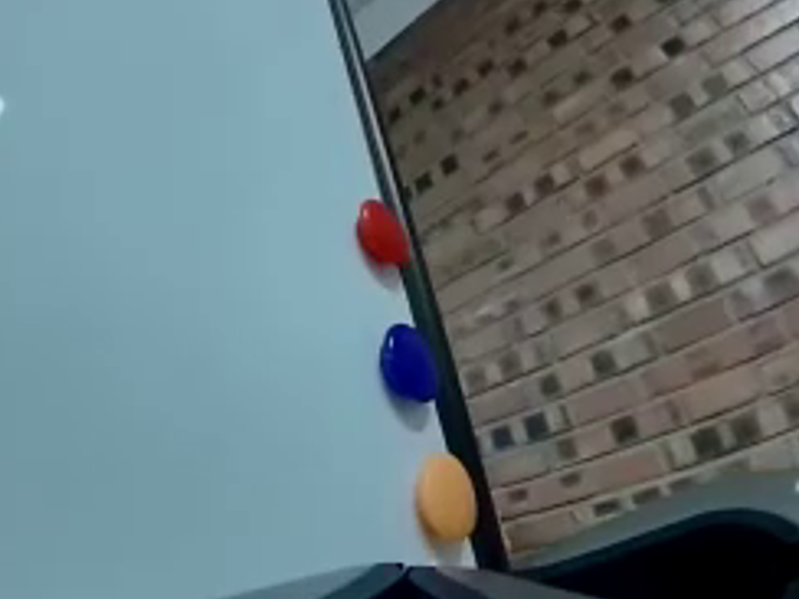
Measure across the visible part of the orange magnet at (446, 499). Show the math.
Physical size ≈ 2.8 cm
Edges: (446, 456), (446, 541)
Apparent size = 541 − 456 = 85 px
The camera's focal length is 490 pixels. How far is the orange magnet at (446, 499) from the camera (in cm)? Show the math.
Depth = focal length × physical size ÷ apparent size = 490 × 2.8 ÷ 85 = 16.1 cm
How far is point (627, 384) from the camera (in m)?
0.763
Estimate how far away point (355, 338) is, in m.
0.161
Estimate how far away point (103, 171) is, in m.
0.103
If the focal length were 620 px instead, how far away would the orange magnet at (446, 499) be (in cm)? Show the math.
Depth = focal length × physical size ÷ apparent size = 620 × 2.8 ÷ 85 = 20.4 cm
